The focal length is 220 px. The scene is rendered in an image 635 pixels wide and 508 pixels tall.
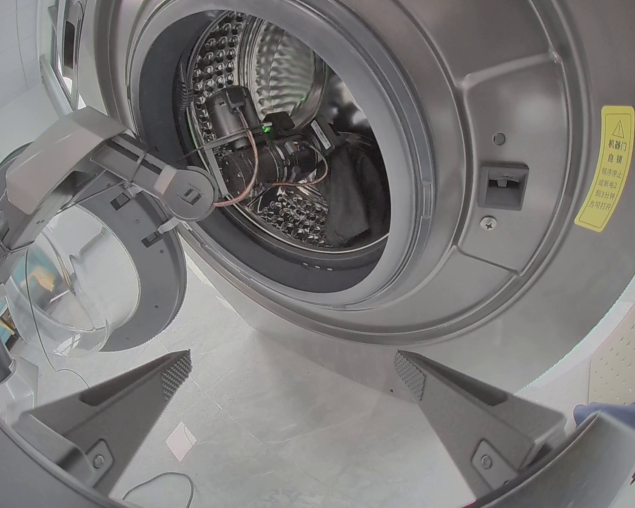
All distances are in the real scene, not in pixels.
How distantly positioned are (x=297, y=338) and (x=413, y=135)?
0.405m

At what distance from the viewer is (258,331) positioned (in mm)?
624

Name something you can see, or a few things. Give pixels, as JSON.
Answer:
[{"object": "dark garment", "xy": [354, 188]}]

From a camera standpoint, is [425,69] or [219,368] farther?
[219,368]

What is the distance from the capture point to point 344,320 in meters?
0.272

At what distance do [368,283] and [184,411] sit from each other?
647 millimetres

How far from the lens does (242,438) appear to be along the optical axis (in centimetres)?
40.3

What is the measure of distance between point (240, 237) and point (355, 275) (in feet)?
0.629

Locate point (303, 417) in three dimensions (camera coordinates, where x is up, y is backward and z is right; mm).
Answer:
(-359, -421, -21)

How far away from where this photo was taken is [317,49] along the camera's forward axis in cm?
7.3

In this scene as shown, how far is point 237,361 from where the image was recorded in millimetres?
564

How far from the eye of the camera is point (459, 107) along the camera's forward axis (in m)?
0.072

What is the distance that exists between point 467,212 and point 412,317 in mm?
119

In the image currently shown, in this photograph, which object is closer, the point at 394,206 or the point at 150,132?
the point at 394,206

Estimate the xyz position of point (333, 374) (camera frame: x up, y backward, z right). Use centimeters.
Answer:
(-27.9, -48.1, 4.2)

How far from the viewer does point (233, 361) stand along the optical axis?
56.5 centimetres

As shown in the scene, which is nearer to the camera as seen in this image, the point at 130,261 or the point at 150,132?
the point at 150,132

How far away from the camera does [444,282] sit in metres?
0.143
